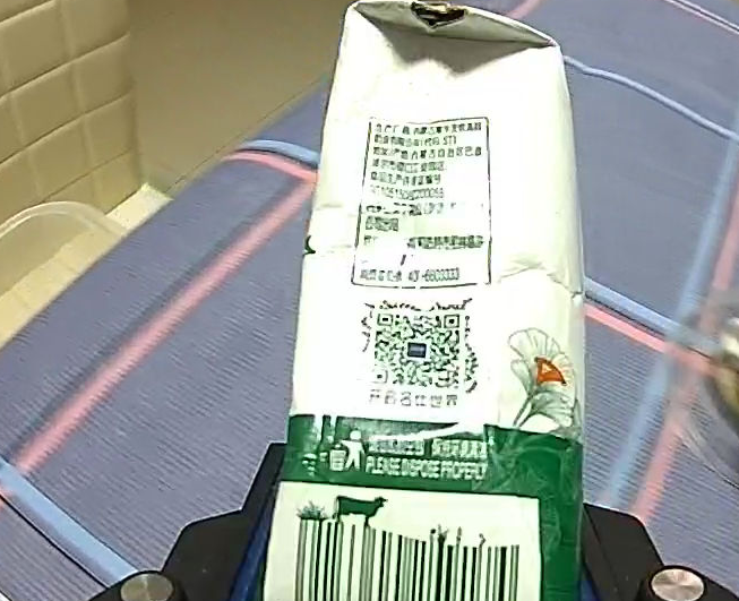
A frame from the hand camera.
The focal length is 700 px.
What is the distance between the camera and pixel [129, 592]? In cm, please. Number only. 7.6
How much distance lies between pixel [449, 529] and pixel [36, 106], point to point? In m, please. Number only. 0.569
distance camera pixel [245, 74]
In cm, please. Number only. 167.8
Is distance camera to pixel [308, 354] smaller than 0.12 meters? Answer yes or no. yes
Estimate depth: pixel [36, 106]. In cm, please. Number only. 52.8
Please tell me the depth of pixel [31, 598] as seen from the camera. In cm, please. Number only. 15.8
